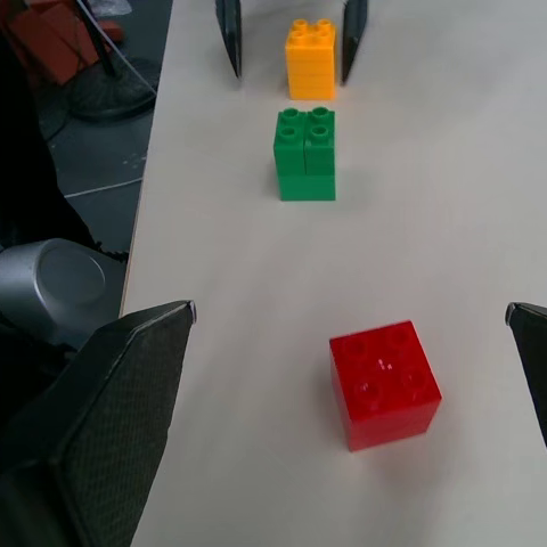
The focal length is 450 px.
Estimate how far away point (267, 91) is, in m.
0.315
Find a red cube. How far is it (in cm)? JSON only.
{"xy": [384, 385], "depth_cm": 14.8}
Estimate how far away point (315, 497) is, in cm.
16.2
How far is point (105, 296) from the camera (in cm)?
37.5
